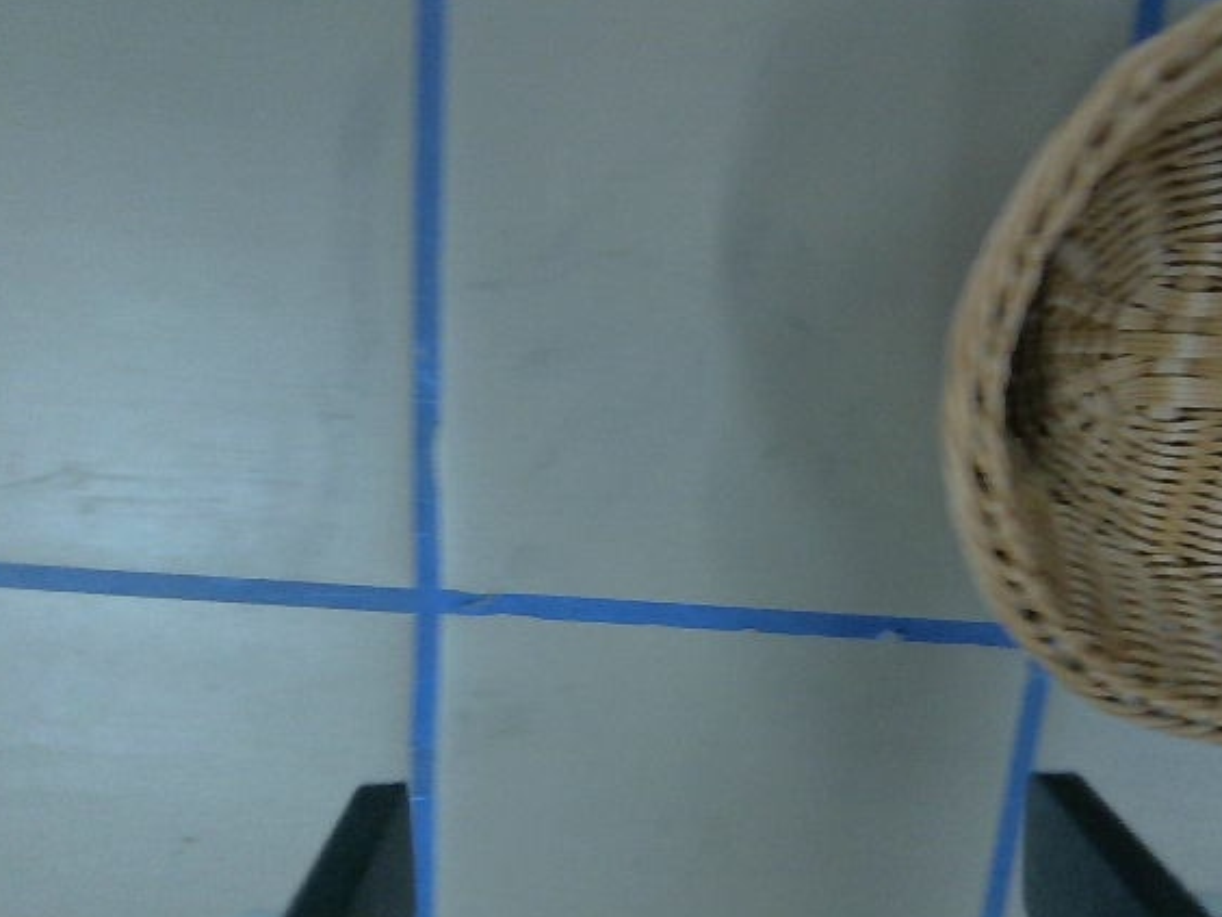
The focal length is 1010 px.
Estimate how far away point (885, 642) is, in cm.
38.6
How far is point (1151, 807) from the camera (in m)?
0.409
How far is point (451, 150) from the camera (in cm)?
33.5
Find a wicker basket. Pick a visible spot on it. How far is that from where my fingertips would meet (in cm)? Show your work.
Where the fingertips would meet: at (711, 801), depth ≈ 16.0 cm
Wicker basket: at (1136, 395), depth ≈ 35.3 cm
Ahead = object depth - fingertip depth = 35.3 - 16.0 = 19.3 cm
Right of the fingertips ≈ 16.3 cm
Down from the fingertips ≈ -7.3 cm
Straight-line distance = sqrt(ahead^2 + right^2 + down^2) = sqrt(19.3^2 + 16.3^2 + (-7.3)^2) = 26.3 cm
